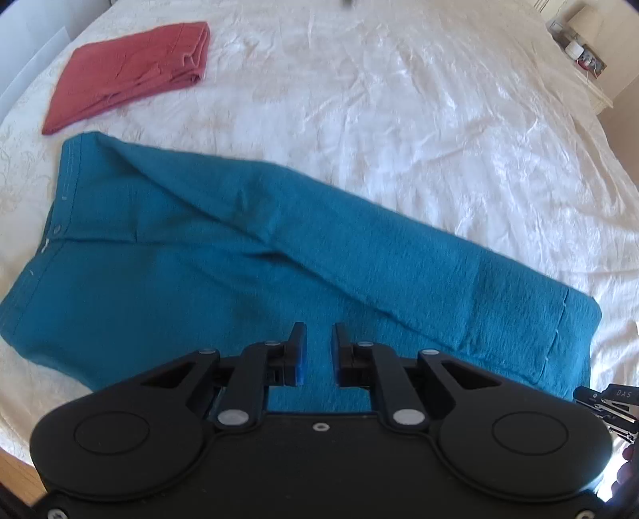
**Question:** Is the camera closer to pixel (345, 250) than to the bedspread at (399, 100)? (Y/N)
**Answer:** Y

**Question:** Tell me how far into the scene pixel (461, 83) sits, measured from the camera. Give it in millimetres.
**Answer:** 504 mm

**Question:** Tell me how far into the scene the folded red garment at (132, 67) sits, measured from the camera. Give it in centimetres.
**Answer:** 35.5 cm

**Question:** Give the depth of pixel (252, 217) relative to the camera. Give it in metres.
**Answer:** 0.305 m

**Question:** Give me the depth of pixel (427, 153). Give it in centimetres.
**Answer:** 41.7 cm

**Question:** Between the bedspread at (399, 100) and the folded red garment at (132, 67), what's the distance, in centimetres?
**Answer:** 46.8 cm

